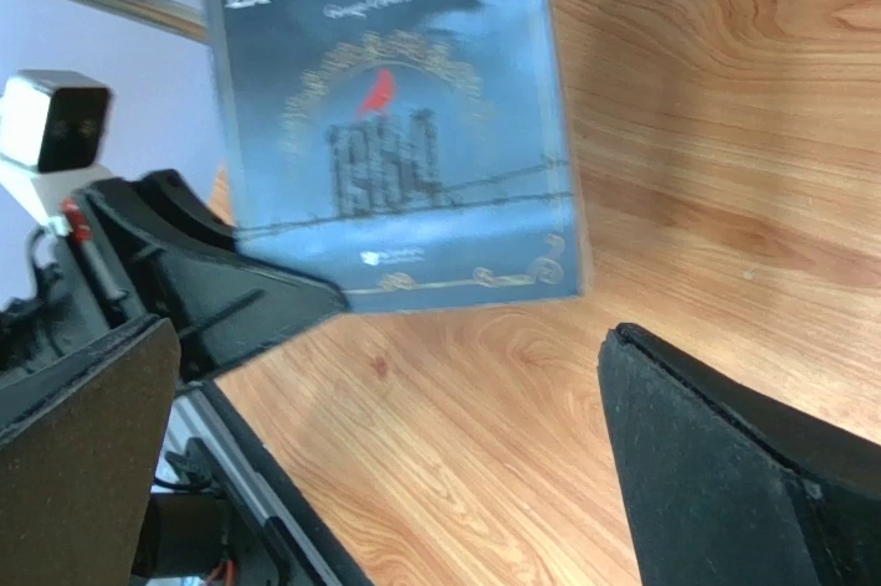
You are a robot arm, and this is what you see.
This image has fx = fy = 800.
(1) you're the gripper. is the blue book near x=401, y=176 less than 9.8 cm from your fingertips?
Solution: no
